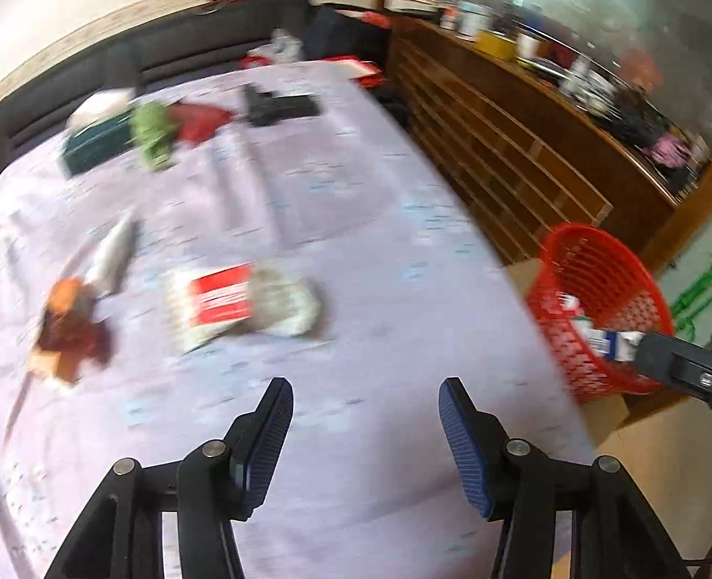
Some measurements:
In this image, is the green toy at (153, 132) over 30 inches away from the camera?
no

What's the length of the vector from the green toy at (153, 132) to the red packet at (201, 119)?
approx. 3.0 inches

Determine whether the dark sofa at (185, 56) or the red-and-white pack at (243, 301) is closer to the camera.
the red-and-white pack

Any idea how far the dark sofa at (185, 56) is from the wooden counter at (553, 109)?
approx. 53.8 inches

Which has the lower depth value, the wooden counter at (553, 109) or the red packet at (201, 119)?
the red packet

